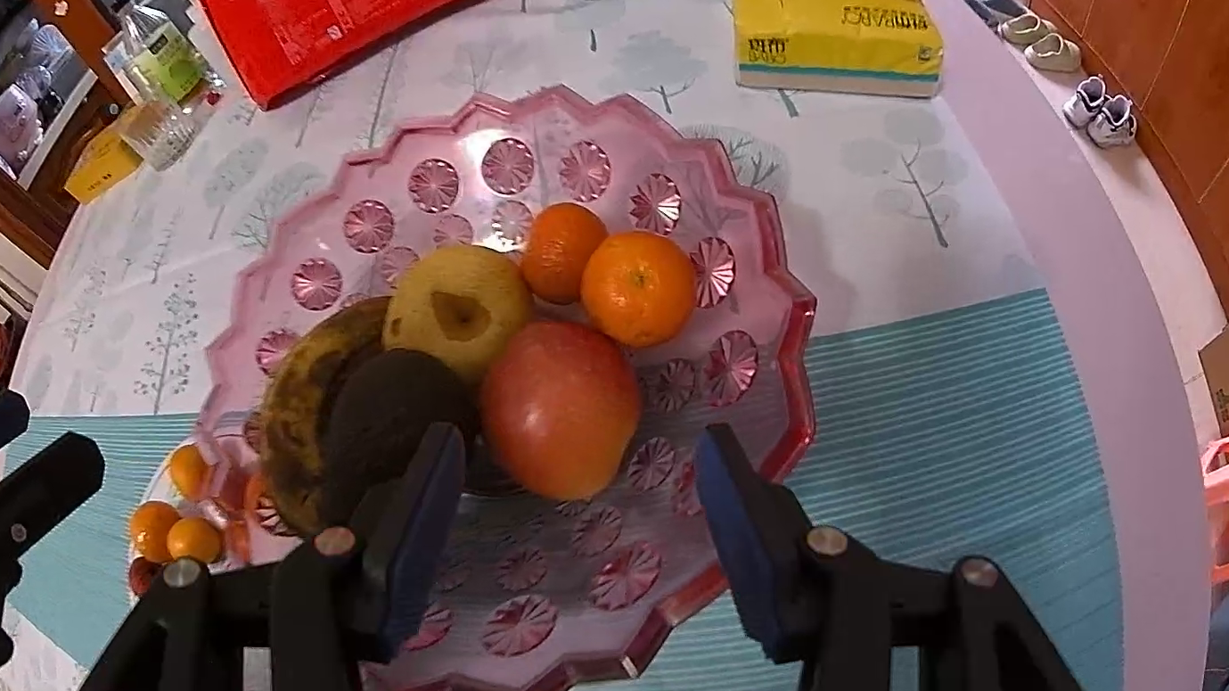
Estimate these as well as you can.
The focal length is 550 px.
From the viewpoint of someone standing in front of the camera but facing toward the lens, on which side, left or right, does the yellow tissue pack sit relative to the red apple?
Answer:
left
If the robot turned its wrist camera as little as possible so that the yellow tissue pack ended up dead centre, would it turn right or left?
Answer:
right
